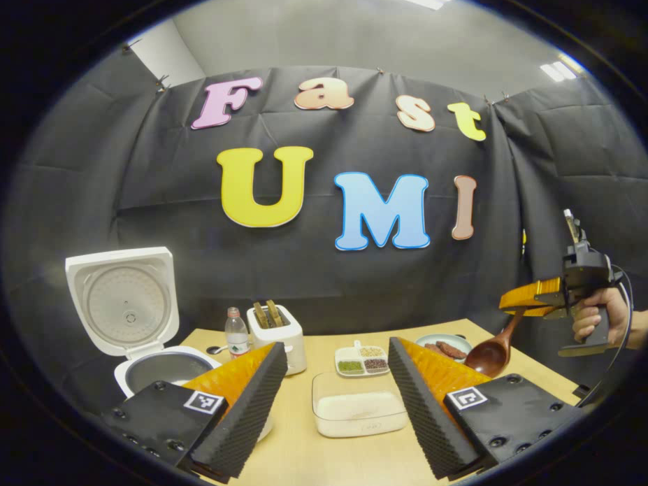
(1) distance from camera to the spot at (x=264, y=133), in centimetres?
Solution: 75.3 cm
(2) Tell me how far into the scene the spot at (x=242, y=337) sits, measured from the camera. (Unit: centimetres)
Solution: 55.8 cm
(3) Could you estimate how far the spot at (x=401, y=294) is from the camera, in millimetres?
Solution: 844 mm
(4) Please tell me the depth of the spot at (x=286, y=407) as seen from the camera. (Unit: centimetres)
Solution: 41.6 cm
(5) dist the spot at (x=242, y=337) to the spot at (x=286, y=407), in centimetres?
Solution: 25.9 cm
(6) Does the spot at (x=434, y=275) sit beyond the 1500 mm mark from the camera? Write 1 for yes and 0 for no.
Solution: 0
